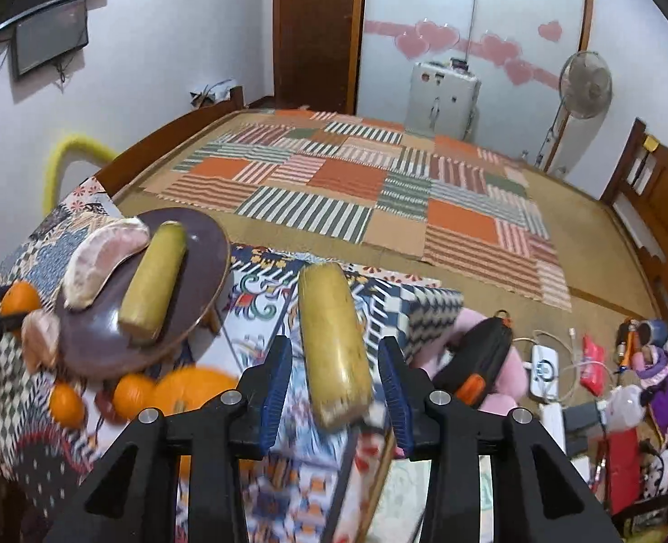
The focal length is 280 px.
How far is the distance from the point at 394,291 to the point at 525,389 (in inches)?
10.78

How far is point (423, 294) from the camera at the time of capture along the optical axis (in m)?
0.25

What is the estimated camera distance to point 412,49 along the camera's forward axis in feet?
4.41

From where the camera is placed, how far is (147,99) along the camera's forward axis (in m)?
1.13

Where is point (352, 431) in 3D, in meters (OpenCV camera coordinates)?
(0.011, 0.098, 0.151)

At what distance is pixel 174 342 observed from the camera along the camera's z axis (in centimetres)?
15.9

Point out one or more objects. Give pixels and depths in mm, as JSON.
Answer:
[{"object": "black glue gun", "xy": [477, 356], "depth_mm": 277}, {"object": "plate", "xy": [204, 266], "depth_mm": 216}]

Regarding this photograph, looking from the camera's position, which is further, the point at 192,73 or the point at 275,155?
the point at 192,73

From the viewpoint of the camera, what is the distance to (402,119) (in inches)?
67.95

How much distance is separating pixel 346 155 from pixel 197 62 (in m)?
1.58

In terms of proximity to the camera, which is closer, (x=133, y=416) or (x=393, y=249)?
(x=133, y=416)

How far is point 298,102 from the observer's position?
240.7 centimetres

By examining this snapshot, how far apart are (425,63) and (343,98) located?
1.24 metres

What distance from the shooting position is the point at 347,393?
14.1cm

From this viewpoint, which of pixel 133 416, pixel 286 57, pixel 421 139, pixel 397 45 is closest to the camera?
pixel 133 416

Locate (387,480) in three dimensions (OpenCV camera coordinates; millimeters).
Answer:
(62, 241, 254)

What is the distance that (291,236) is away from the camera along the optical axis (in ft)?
1.80

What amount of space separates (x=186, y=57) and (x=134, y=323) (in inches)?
79.15
